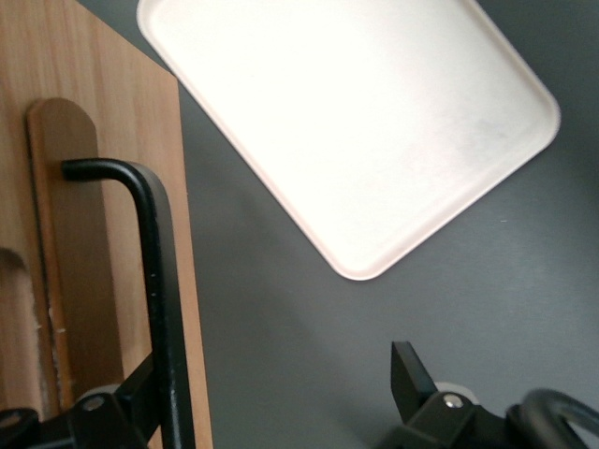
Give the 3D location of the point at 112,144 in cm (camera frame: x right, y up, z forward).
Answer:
(-9.0, 3.8, 16.8)

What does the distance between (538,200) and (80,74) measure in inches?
15.75

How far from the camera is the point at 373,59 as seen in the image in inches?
14.52

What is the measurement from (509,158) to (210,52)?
13.04 inches

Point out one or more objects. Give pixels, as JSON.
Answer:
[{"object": "black wire handle", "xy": [154, 281]}]

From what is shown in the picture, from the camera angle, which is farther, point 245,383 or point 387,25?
point 245,383

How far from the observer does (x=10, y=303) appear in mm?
114

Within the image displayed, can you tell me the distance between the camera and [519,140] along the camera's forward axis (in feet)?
1.188

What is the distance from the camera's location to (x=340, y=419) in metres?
0.410

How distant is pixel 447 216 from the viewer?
37.7 centimetres

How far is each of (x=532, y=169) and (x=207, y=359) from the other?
411 mm

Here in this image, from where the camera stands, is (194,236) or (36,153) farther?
(194,236)

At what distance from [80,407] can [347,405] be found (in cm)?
36.6

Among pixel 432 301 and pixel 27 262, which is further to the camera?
pixel 432 301

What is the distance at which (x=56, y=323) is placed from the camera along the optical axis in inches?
4.78

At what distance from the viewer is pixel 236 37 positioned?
0.379 m

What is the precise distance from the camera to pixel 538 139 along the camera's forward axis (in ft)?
1.179

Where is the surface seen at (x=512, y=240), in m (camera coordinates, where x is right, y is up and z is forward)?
(0.217, -0.017, 0.373)
